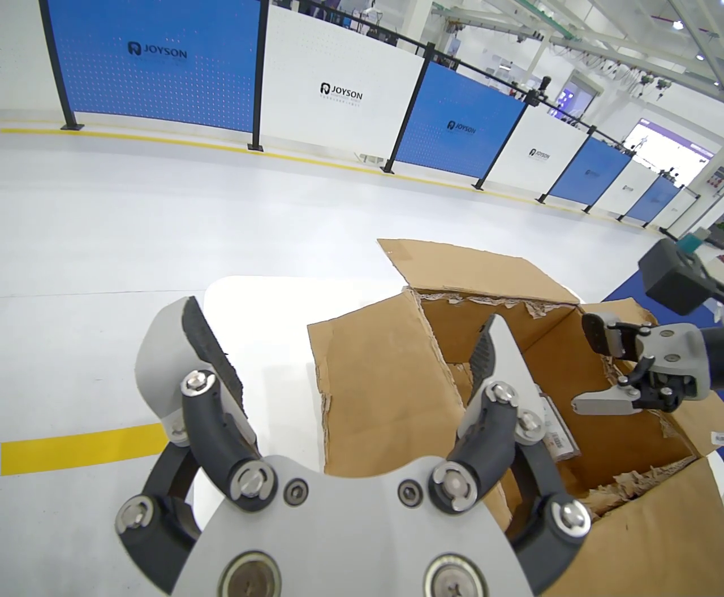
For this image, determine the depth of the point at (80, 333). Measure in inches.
37.1 inches or so.
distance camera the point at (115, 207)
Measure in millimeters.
1433 millimeters.
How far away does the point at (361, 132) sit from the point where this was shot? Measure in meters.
The depth is 2.725 meters.
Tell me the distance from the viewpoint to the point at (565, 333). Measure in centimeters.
About 38.6 centimeters from the camera.
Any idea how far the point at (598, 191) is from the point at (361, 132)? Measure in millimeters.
Estimated: 4762 millimeters.
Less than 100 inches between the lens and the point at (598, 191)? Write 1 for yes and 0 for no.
0
